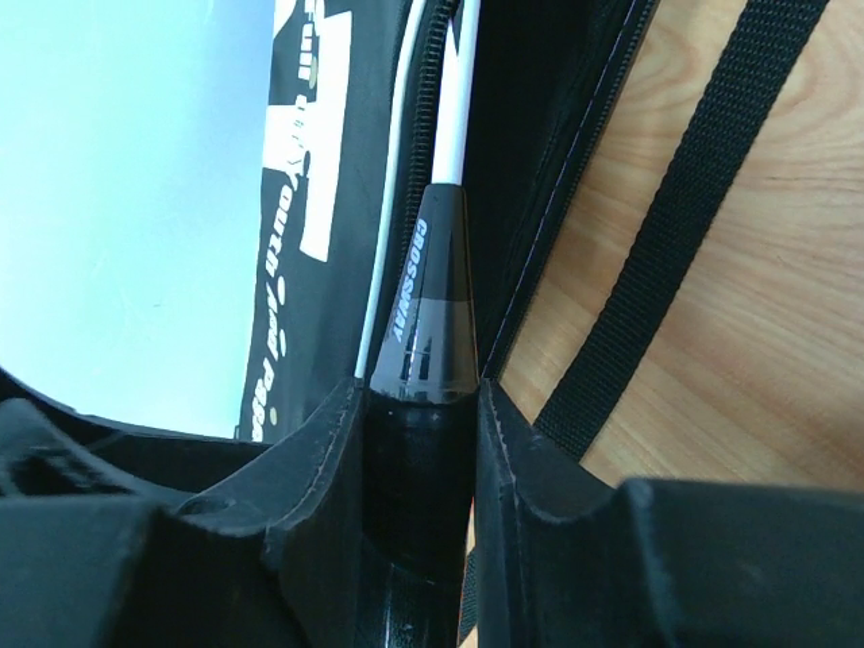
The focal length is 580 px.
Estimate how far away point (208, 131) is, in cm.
35.8
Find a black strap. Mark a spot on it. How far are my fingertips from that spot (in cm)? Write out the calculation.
Where the fingertips would meet: at (396, 391), depth ≈ 14.9 cm
Black strap: at (705, 142), depth ≈ 14.9 cm
Forward = object depth - fingertip depth = 14.9 - 14.9 = 0.0 cm
Right of the fingertips ≈ 8.0 cm
Down from the fingertips ≈ -6.4 cm
Distance = √(forward² + right² + down²) = √(0.0² + 8.0² + (-6.4)²) = 10.2 cm
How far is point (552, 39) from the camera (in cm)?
17.7
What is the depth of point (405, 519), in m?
0.13
